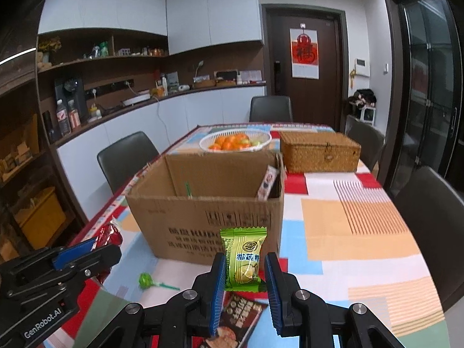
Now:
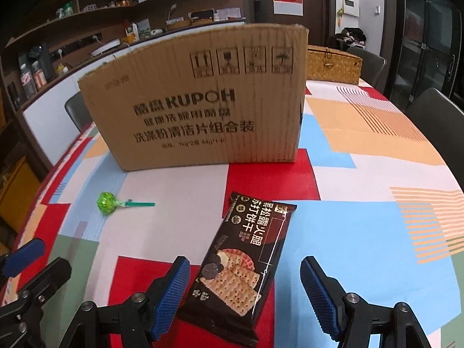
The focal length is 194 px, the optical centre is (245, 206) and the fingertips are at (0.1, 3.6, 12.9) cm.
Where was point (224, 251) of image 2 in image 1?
[220, 327]
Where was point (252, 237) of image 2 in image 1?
[237, 322]
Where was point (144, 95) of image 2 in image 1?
[176, 224]
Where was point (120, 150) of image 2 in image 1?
[155, 245]
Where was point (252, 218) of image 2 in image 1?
[239, 311]
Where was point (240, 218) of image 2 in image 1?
[232, 310]
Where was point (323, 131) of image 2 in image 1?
[306, 240]
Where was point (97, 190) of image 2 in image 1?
[135, 265]
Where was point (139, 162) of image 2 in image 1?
[169, 255]
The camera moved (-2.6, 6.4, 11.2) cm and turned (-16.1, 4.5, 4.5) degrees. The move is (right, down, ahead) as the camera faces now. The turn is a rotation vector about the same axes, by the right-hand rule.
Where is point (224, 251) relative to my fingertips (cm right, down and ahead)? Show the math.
Match in image 1: (220, 327)
Lens distortion: too large to triangulate
Estimated depth ≈ 13.9 cm
Right of the camera = (x − centre x) × depth ÷ focal length = (224 − 245) × 13.9 ÷ 194 = -1.5 cm
Down from the camera = (y − centre y) × depth ÷ focal length = (251 − 206) × 13.9 ÷ 194 = 3.2 cm
From the fingertips = (right, down, depth) − fingertips = (-1.5, 3.2, 13.9) − (0.1, 3.6, 12.9) = (-1.6, -0.4, 1.0) cm
If I closed now, would that point be between the fingertips? maybe
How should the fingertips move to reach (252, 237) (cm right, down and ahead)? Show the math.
Match in image 1: (237, 322)
Lens distortion: significant, but it mostly cancels in the depth
Corrected for the turn = (237, 322) rotated by (16.1, -4.5, -4.5) degrees = (230, 258)
Disparity in x = 230 − 252 = -22 px
Pixels from centre = 230 − 245 = -15 px
Depth = (focal length × move right − pixels from centre × move ahead) ÷ disparity = (194 × (-2.6) − (-15) × 11.2) ÷ (-22) = (-504.4 − (-168)) ÷ (-22) = -336.4 ÷ (-22) = 15.3 cm
Right of the camera = (x − centre x) × depth ÷ focal length = (252 − 245) × 15.3 ÷ 194 = 0.6 cm
Down from the camera = (y − centre y) × depth ÷ focal length = (237 − 206) × 15.3 ÷ 194 = 2.4 cm
From the fingertips = (right, down, depth) − fingertips = (0.6, 2.4, 15.3) − (0.1, 3.6, 12.9) = (0.5, -1.2, 2.4) cm
If I closed now, would that point be between the fingertips? no
